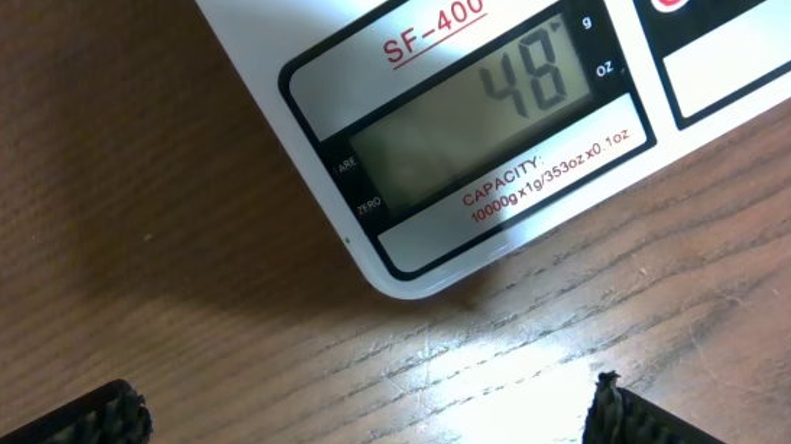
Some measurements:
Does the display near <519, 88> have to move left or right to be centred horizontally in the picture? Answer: left
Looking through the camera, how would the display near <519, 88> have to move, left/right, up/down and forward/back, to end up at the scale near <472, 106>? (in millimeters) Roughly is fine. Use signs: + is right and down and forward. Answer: -10, 4, 0
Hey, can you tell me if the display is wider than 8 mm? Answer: yep
